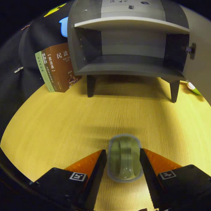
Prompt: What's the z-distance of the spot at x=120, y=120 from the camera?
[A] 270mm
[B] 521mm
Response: A

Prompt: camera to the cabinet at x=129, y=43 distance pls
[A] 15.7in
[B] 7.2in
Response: A

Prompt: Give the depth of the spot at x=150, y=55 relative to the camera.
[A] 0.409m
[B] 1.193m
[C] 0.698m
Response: A

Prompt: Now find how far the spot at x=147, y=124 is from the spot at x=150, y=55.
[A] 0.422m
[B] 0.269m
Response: A

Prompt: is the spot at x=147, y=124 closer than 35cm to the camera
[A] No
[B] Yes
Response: B

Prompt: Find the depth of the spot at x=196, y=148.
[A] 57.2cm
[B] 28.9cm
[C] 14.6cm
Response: C

